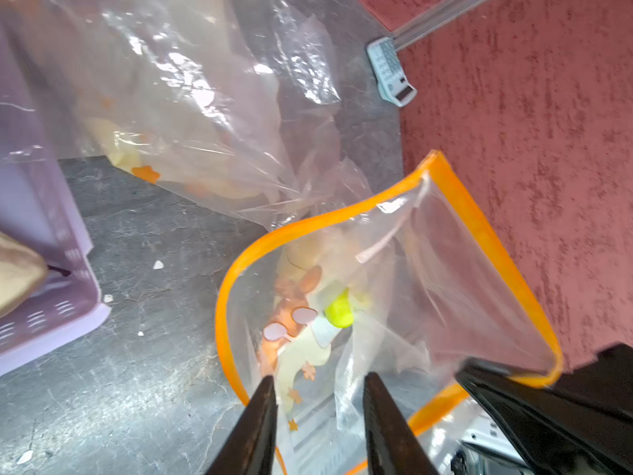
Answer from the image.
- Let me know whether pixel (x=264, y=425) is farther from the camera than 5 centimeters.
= Yes.
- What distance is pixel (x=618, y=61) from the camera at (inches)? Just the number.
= 18.9
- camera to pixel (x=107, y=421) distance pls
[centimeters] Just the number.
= 24.3
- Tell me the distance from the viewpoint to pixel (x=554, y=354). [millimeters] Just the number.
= 157
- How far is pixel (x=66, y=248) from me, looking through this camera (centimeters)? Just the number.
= 22.6
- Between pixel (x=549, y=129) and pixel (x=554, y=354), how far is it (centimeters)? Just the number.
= 59.7
